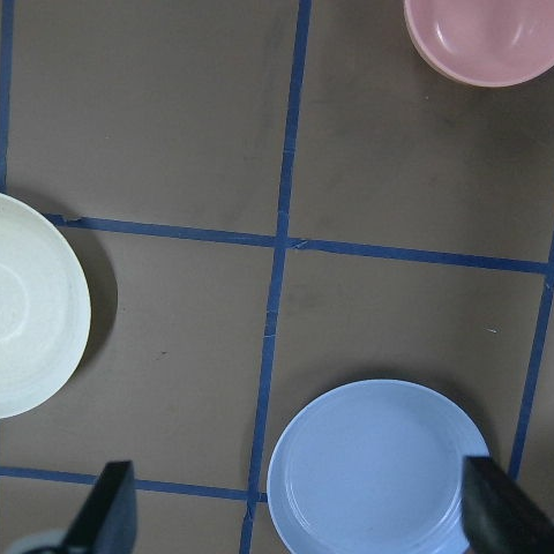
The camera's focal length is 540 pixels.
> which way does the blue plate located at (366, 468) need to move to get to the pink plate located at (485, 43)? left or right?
Right
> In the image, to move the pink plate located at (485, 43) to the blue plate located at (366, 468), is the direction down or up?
Down
